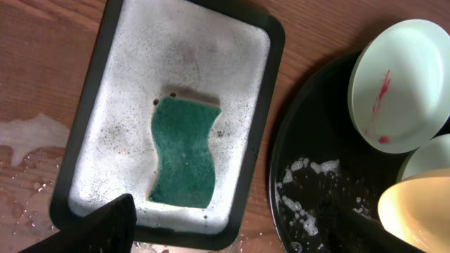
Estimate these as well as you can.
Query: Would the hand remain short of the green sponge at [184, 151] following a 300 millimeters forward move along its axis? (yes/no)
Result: no
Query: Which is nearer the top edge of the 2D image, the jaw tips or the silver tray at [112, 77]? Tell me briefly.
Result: The silver tray at [112, 77] is closer to the top edge than the jaw tips.
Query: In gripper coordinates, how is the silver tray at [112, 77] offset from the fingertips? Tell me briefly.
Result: Looks like 121 millimeters left, 13 millimeters up and 169 millimeters forward.
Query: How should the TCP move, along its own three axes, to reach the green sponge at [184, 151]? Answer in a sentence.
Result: Measured from the fingertips in the gripper's frame, the green sponge at [184, 151] lies 45 millimeters left, 59 millimeters down and 138 millimeters forward.
